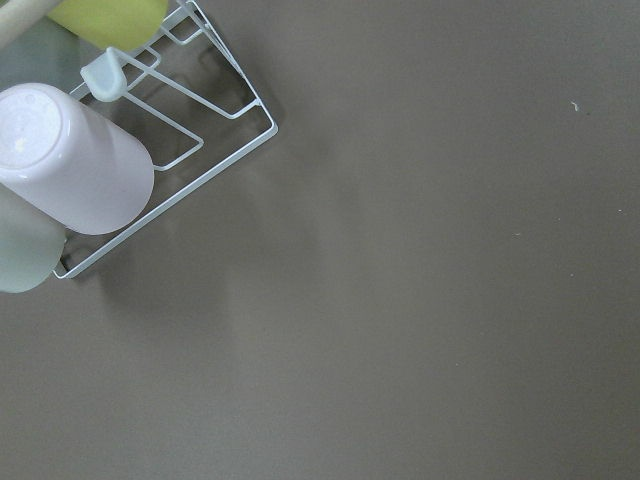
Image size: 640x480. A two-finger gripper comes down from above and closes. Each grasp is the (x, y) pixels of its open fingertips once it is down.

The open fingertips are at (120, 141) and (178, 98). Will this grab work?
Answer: Yes

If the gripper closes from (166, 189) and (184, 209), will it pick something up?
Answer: Yes

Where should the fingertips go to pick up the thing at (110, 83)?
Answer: [[109, 115], [162, 70]]

